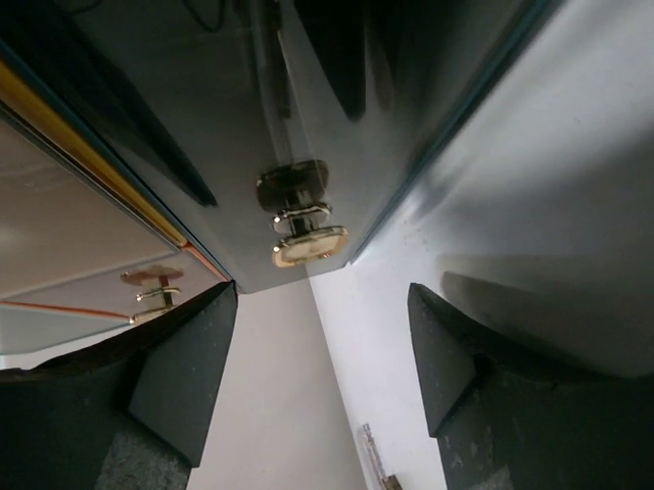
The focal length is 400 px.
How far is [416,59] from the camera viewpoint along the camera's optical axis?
0.076 meters

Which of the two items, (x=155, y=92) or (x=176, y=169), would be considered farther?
(x=176, y=169)

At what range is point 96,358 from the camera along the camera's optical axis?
0.077 metres

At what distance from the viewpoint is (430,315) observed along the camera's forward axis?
4.42 inches

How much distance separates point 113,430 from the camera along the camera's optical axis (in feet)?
0.224

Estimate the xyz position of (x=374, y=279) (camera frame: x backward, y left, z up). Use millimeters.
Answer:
(-256, -25, -24)

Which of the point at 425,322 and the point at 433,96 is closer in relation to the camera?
the point at 433,96

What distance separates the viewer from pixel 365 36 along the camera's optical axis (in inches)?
2.59

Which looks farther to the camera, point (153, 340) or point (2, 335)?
point (2, 335)

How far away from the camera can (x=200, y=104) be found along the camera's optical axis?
7.0 centimetres

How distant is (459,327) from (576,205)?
0.127 ft

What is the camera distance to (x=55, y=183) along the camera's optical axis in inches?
3.18

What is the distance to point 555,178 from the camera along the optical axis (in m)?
0.083

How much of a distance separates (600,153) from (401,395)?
0.731ft

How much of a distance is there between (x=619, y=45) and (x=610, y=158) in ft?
0.059

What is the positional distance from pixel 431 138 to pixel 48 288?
0.440ft

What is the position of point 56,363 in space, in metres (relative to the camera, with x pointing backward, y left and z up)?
(-0.076, 0.053, -0.023)
